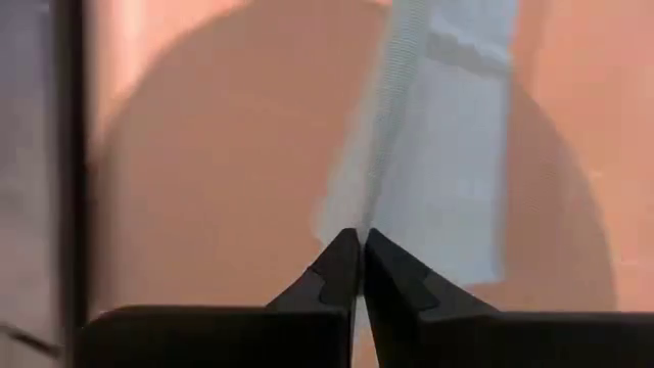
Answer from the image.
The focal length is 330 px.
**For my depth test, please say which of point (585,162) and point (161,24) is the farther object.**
point (161,24)

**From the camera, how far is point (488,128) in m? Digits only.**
0.178

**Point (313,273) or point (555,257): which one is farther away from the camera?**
point (555,257)

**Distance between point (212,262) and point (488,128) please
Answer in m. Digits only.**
0.218

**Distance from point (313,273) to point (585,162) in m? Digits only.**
0.166

